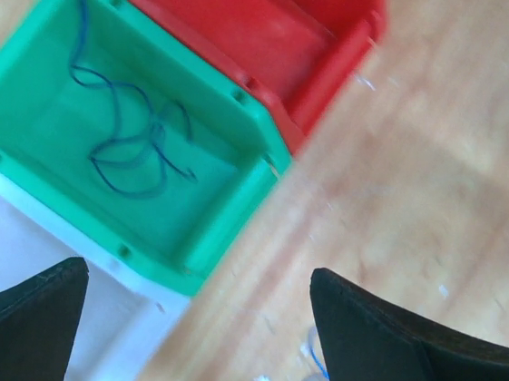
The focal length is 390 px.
Checking alignment with the glossy red plastic bin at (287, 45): does the arm go left or right?
=> Pretty sure it's right.
How far is it, along the gripper's heading, from the fingertips to the glossy red plastic bin?
=> Around 0.221 m to go.
